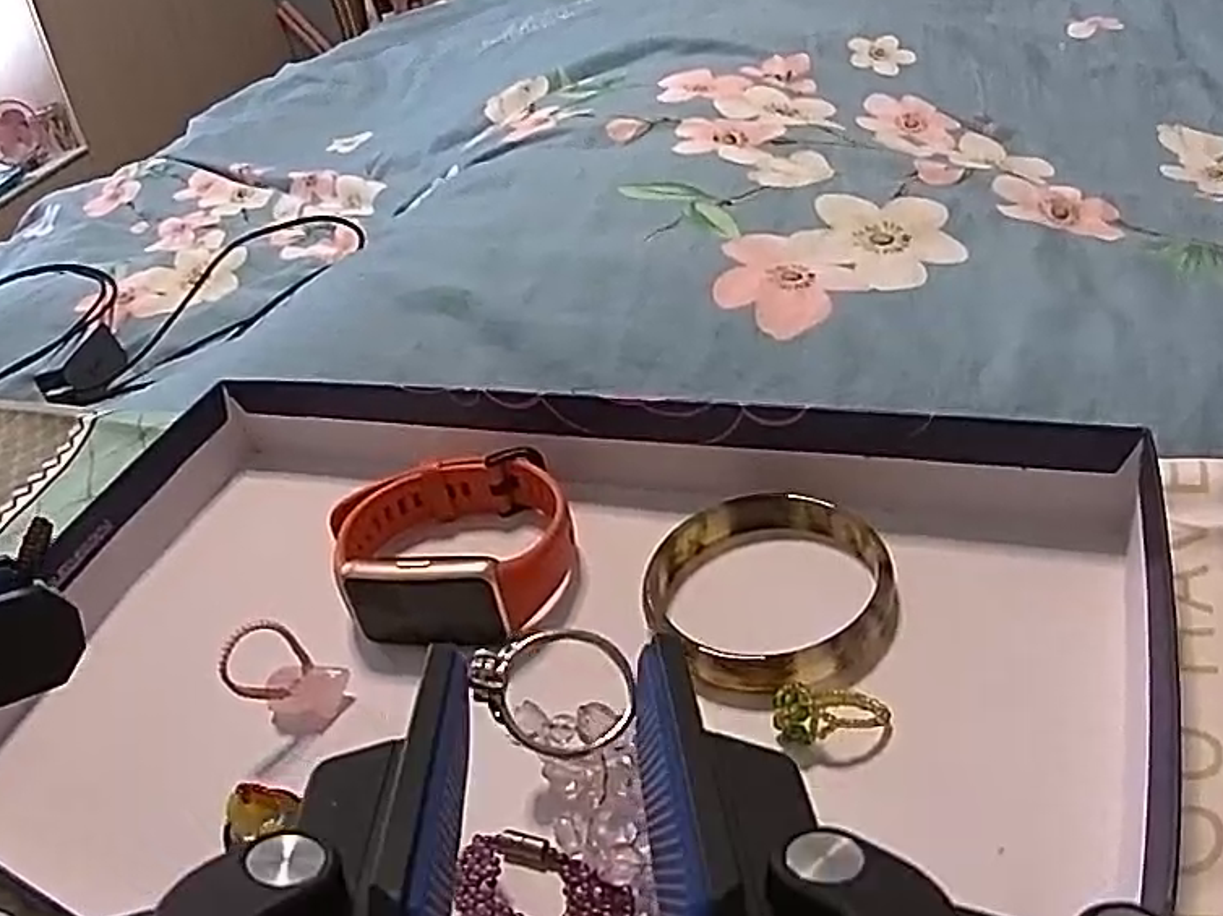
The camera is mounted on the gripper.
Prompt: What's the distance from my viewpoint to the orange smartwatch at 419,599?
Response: Its depth is about 24.8 cm.

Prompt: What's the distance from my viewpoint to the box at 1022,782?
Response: Its depth is about 18.2 cm.

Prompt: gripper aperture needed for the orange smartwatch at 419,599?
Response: 6.2 cm wide.

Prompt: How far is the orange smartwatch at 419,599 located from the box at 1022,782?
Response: About 15.0 cm, straight-line.

